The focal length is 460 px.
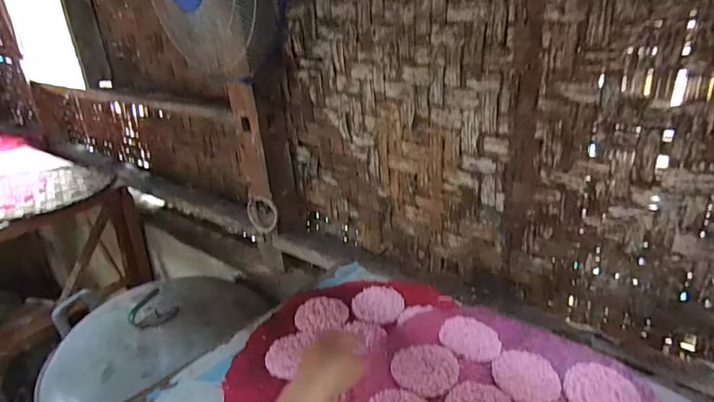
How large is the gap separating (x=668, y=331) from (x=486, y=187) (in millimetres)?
362

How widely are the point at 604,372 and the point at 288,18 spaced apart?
83.8 cm

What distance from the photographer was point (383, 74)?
34.05 inches

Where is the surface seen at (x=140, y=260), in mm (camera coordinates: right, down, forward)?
(-729, 200, 1555)

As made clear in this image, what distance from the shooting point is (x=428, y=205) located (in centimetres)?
91.7

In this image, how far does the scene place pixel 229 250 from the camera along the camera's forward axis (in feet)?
4.322

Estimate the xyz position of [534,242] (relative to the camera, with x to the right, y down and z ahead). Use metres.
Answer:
(0.313, 0.074, 0.813)

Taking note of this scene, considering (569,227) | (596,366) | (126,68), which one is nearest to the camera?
(596,366)

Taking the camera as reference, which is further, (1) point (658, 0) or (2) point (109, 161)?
(2) point (109, 161)

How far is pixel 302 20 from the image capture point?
957mm

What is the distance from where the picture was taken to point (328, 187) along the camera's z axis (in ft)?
3.575

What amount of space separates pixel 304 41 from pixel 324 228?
46.9cm

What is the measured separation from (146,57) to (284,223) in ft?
2.293

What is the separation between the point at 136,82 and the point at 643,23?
1389mm

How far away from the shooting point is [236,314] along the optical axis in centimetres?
95.9

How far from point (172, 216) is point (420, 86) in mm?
954

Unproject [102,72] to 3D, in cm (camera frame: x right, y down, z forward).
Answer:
(-84.3, -42.3, 152.4)

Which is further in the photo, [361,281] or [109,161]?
[109,161]

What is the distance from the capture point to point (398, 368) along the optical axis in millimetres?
575

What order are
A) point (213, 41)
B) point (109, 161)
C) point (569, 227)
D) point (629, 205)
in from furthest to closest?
point (109, 161) → point (213, 41) → point (569, 227) → point (629, 205)

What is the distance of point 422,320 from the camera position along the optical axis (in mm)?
663

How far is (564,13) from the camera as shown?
64.5 centimetres

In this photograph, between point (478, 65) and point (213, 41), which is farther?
point (213, 41)
